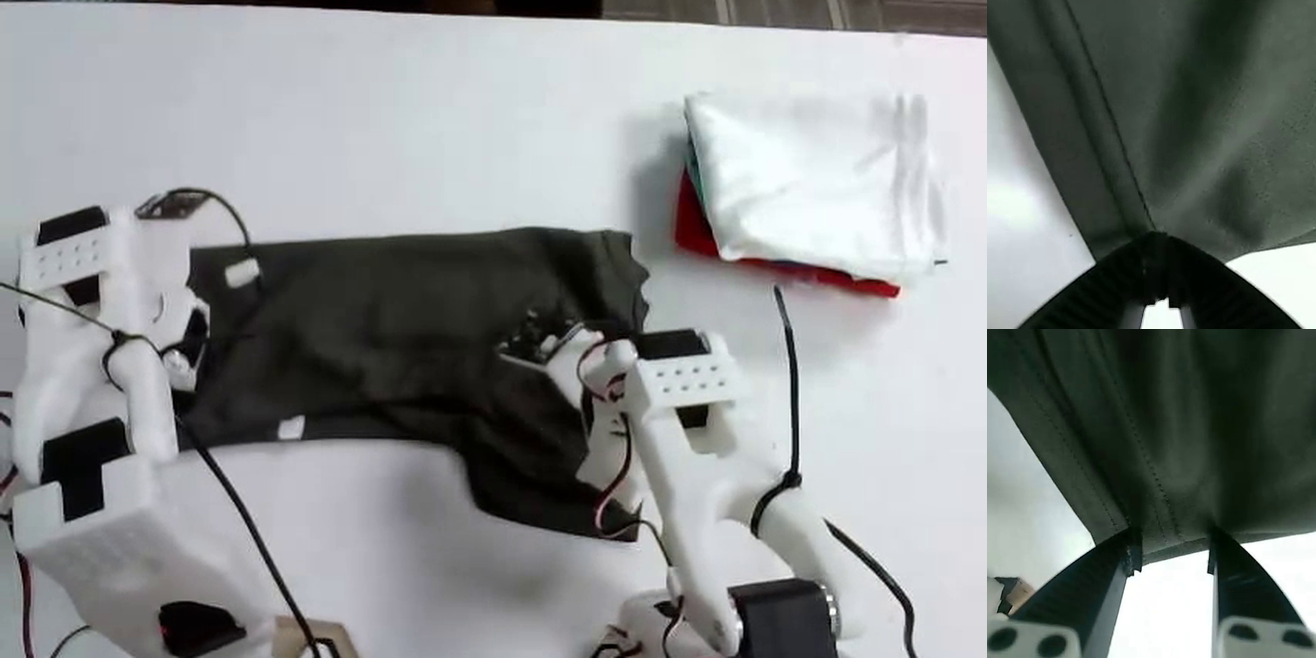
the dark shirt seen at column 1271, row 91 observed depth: 12 cm
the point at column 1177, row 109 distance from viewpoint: 12 cm
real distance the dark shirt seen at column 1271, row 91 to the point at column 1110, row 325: 7 cm
